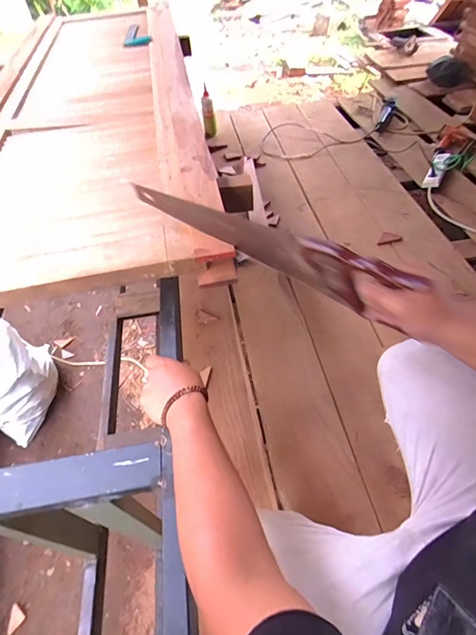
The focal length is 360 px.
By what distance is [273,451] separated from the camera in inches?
33.77

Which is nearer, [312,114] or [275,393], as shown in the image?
[275,393]

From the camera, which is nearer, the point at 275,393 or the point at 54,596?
the point at 275,393

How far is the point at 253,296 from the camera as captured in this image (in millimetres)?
1140

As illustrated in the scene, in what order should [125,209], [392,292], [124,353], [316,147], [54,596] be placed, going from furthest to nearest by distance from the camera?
[124,353] > [316,147] > [54,596] > [125,209] > [392,292]

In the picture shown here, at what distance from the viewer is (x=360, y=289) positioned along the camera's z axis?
1.482ft

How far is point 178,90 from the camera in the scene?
942mm

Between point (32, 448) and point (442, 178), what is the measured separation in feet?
6.93

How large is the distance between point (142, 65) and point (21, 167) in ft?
1.91

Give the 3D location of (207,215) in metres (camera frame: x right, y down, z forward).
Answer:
(-0.046, -0.153, 0.539)

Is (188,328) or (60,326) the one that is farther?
(60,326)

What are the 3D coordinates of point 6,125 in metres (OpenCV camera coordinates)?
(-0.574, -0.477, 0.896)

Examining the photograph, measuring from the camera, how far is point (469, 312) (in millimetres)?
1031

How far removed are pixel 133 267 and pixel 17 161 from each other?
1.649ft

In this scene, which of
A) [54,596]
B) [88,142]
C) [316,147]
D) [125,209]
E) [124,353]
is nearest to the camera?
[125,209]

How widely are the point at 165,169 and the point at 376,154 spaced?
1260 mm

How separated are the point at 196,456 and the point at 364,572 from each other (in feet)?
0.85

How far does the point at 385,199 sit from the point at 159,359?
123.3 cm

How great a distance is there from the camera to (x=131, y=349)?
1937 mm

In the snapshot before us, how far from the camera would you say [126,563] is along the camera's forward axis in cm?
138.1

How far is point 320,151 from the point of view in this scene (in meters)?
1.69

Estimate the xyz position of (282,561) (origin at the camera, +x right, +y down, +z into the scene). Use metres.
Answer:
(0.059, 0.327, 0.482)

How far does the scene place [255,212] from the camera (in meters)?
1.39
